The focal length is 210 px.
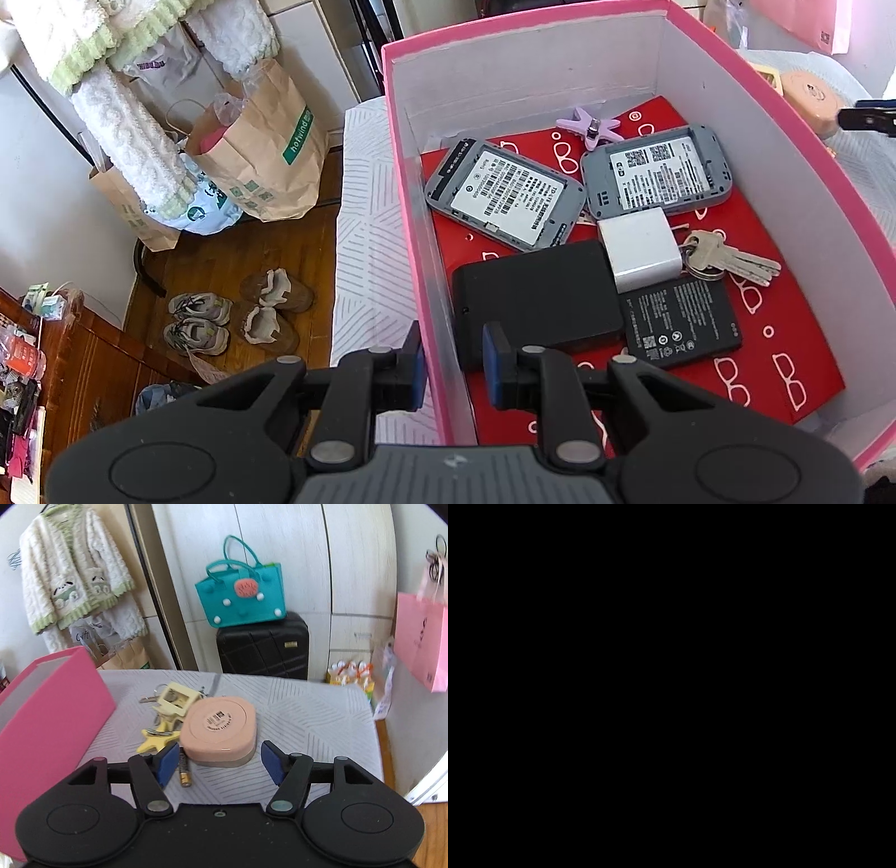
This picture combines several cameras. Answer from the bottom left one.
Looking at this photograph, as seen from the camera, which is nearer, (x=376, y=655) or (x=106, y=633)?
(x=376, y=655)

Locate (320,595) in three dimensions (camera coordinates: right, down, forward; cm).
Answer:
(44.6, -45.6, 75.4)

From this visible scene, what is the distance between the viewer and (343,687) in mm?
239

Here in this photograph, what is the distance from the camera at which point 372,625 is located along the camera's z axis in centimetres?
76.3

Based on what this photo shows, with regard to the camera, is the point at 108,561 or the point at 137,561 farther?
the point at 137,561

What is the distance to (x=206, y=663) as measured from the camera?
1.141 meters

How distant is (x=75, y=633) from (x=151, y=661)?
0.628 meters

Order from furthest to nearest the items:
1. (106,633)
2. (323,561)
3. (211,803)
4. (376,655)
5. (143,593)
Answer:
1. (106,633)
2. (143,593)
3. (376,655)
4. (323,561)
5. (211,803)

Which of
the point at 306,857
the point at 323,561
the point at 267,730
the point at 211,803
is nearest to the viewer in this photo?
the point at 306,857

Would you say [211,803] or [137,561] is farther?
[137,561]

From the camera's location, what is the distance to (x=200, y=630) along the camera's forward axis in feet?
3.326

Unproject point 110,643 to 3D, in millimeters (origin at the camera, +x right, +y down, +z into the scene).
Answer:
(-788, -410, 1341)

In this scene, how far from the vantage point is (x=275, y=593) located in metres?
0.653

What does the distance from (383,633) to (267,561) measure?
668 mm

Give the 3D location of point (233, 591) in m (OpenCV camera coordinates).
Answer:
(0.052, -0.383, 0.675)

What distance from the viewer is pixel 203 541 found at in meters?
0.703

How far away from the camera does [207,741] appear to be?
0.187 metres

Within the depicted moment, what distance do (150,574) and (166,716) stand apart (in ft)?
2.243

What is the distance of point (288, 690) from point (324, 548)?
0.783m

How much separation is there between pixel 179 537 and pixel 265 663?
2.226ft

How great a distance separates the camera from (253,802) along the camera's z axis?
0.520 feet

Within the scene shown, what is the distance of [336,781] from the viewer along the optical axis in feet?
0.218

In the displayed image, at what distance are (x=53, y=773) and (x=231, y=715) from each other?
225mm
